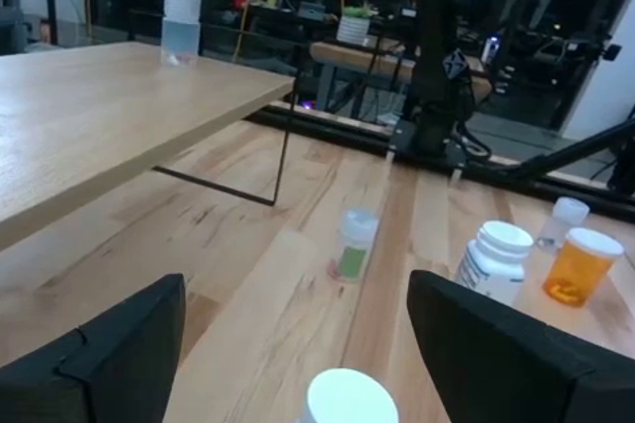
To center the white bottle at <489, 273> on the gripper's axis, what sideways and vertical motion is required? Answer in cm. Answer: It's 17.5 centimetres to the right and 10.4 centimetres down.
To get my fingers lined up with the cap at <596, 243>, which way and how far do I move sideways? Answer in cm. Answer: That's 30.6 centimetres to the right.
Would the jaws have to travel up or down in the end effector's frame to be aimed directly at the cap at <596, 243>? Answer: To aim directly at the cap at <596, 243>, the end effector must shift, in its own frame, down.
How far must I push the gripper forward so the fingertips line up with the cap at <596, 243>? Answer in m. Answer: Close to 0.274 metres.
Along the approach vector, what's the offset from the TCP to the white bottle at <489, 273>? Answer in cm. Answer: Roughly 21.4 centimetres ahead of the tips.
